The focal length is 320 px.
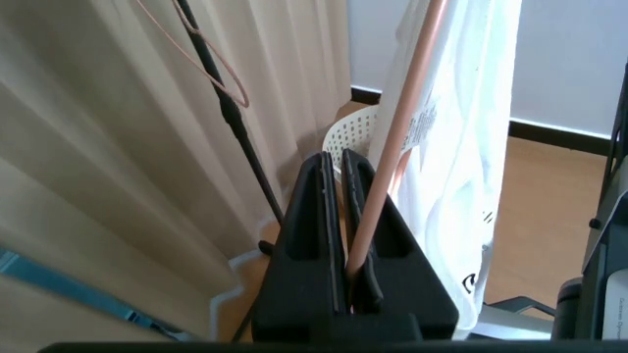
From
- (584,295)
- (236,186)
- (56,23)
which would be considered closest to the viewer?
(584,295)

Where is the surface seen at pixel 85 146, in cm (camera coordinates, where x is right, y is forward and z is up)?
(-42.8, 60.0, 5.5)

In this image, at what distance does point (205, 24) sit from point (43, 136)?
40.8 cm

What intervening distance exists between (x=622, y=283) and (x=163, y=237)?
887 mm

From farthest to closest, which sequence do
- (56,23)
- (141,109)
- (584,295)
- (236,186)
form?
(236,186), (141,109), (56,23), (584,295)

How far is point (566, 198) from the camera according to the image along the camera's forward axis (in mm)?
1154

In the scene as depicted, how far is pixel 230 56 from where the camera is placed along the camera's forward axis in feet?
2.73

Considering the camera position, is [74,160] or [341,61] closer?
[74,160]

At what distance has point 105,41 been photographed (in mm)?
569

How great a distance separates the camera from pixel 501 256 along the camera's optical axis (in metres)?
1.08

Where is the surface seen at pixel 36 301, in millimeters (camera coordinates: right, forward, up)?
(-522, 600, -241)

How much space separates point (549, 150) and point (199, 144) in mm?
1348

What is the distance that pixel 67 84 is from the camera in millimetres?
539

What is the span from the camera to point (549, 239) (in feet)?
3.55

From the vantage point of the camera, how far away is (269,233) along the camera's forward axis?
1.33 meters

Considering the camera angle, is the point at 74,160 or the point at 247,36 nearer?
the point at 74,160

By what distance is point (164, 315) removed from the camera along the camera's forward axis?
92.7cm

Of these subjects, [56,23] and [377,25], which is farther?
[377,25]

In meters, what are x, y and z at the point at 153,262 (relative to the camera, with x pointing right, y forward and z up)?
(-0.427, 0.857, -0.235)

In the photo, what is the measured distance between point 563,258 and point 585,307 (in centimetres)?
95.5

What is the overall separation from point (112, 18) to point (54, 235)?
0.41 meters

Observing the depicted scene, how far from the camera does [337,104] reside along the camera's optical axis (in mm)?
1413

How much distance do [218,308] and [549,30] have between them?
1458 mm
